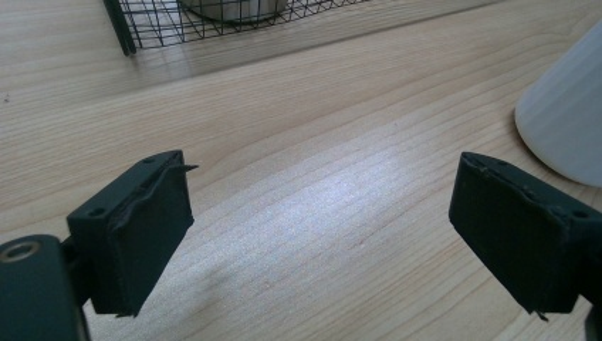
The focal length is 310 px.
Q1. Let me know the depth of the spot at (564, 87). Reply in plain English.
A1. It's roughly 176 mm from the lens.

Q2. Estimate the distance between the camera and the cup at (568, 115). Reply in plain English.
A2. Approximately 175 mm.

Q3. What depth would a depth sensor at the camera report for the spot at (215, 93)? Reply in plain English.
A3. 190 mm from the camera.

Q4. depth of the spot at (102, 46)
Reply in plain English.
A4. 197 mm or so.

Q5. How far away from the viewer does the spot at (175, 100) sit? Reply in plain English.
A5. Around 182 mm.

